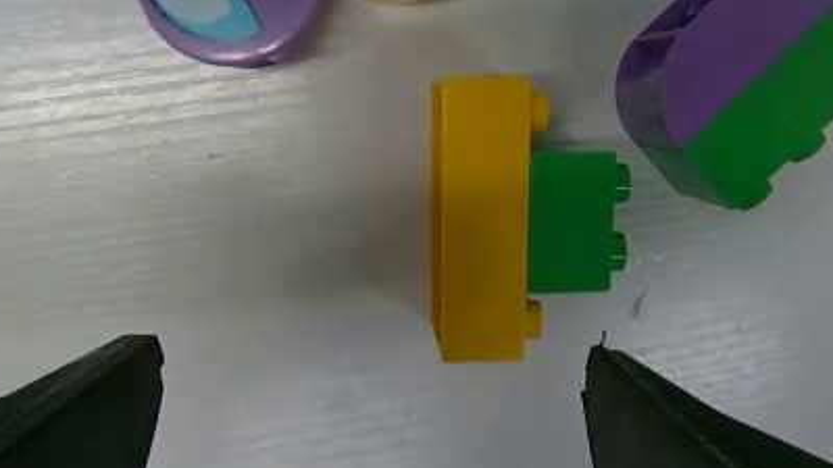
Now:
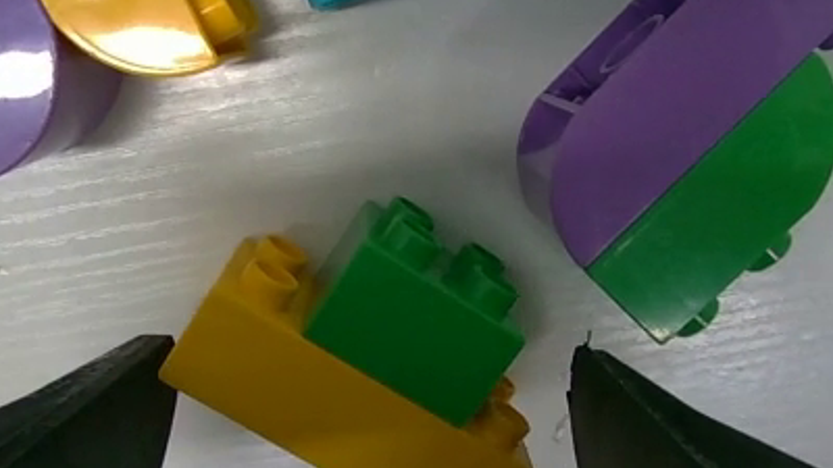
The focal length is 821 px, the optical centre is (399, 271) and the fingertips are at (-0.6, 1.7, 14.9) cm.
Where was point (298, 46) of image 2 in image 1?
out of view
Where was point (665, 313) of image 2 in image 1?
[731, 188]
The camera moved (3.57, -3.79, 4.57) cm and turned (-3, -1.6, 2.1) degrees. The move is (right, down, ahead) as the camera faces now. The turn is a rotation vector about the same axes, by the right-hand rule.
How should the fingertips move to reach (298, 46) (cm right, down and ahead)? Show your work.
Match in image 1: out of view, so can't triangulate
Depth by eye ≈ 14.8 cm
Right of the camera = (x − centre x) × depth / focal length = (298 − 399) × 14.8 / 821 = -1.8 cm
Down from the camera = (y − centre y) × depth / focal length = (46 − 271) × 14.8 / 821 = -4.1 cm
Offset = (right, down, depth) − fingertips = (-1.8, -4.1, 14.8) − (-0.6, 1.7, 14.9) = (-1.2, -5.8, -0.1) cm
Between the fingers? no
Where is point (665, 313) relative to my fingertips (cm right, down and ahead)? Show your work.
Match in image 1: (731, 188)
Lens distortion: small
Corrected for the turn = (731, 188) rotated by (3, 1.6, -2.1) degrees = (756, 130)
Disparity in y = 130 − 313 = -183 px
Pixels from centre = 130 − 271 = -141 px
Depth = (focal length × move down − pixels from centre × move ahead) / disparity = (821 × (-3.79) − (-141) × 4.57) / (-183) = (-3111.59 − (-644.37)) / (-183) = -2467.22 / (-183) = 13.5 cm
Right of the camera = (x − centre x) × depth / focal length = (665 − 399) × 13.5 / 821 = 4.4 cm
Down from the camera = (y − centre y) × depth / focal length = (313 − 271) × 13.5 / 821 = 0.7 cm
Offset = (right, down, depth) − fingertips = (4.4, 0.7, 13.5) − (-0.6, 1.7, 14.9) = (5.0, -1.0, -1.4) cm
Between the fingers? maybe
